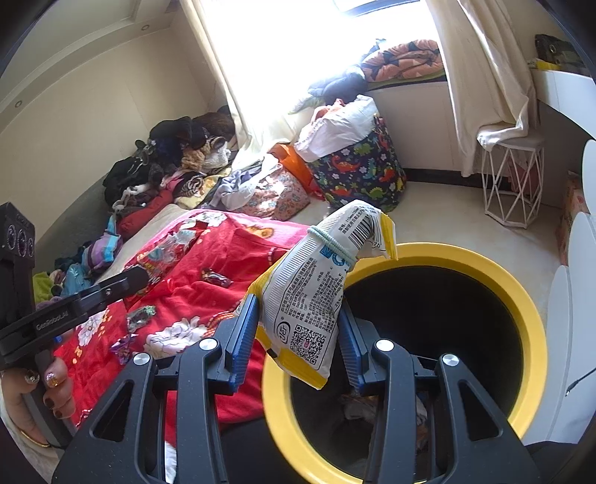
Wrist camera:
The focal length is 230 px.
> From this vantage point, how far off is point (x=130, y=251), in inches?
42.0
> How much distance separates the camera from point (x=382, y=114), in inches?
45.6
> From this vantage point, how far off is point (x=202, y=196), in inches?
67.1
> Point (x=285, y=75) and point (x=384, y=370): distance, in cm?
217.2
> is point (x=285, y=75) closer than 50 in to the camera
no
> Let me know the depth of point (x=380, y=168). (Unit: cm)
109.0
